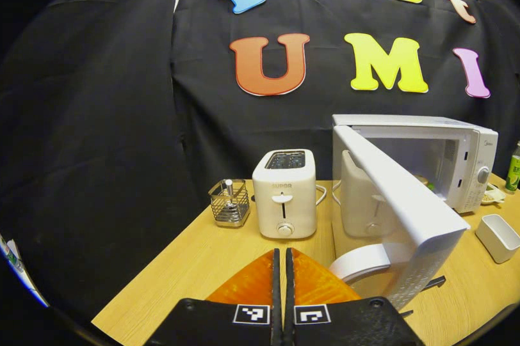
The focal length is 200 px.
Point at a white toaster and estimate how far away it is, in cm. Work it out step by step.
Position in the image: (285, 169)
Edges: (254, 195), (315, 193)
Size in the image = √((315 - 254)² + (195 - 193)²) = 61 px
Real size ≈ 11.3 cm
Depth = focal length × real size / size in the image = 200 × 11.3 / 61 = 37.0 cm
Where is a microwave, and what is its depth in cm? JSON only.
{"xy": [441, 147], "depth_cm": 43.2}
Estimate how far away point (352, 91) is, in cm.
72.7
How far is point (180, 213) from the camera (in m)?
0.759
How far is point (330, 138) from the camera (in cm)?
77.6
